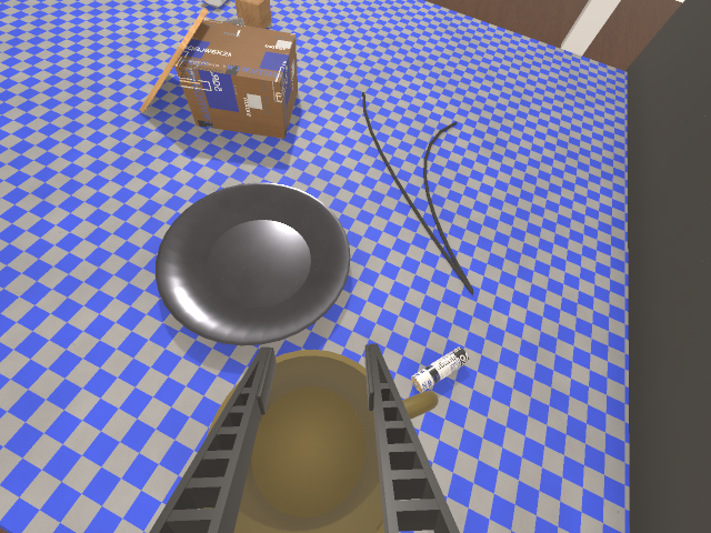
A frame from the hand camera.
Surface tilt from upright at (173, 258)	69 degrees
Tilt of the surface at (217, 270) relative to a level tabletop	0 degrees
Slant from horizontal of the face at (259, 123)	90 degrees
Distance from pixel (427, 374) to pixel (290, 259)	15.7 cm
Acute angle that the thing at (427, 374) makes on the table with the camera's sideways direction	30 degrees
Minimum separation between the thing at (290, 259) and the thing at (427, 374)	8.6 cm
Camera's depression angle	60 degrees
